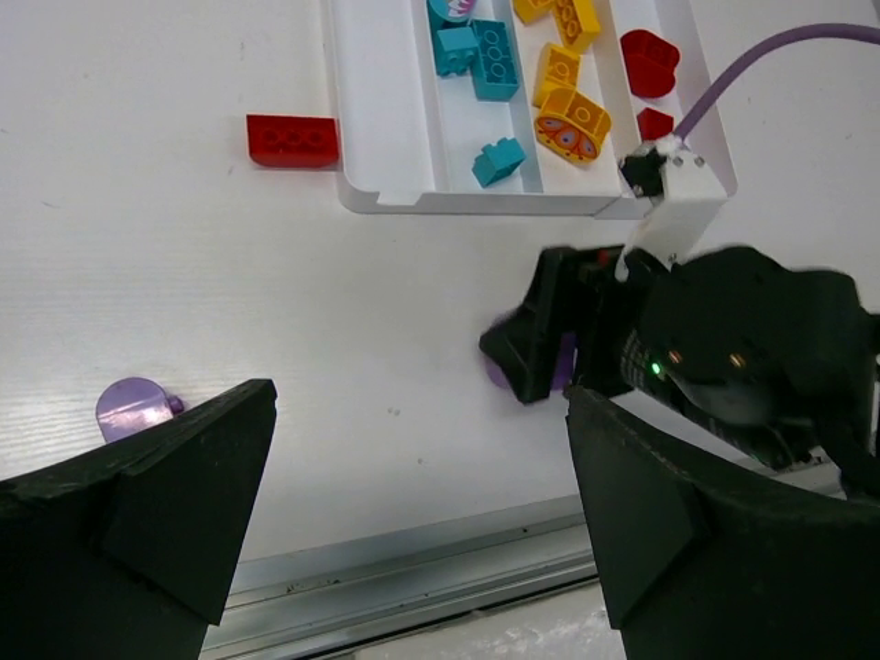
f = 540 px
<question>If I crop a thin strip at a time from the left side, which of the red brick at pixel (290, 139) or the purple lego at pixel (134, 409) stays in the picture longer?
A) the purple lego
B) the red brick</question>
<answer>B) the red brick</answer>
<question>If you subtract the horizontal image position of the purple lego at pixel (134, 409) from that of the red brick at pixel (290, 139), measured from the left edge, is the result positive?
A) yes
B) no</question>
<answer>A) yes</answer>
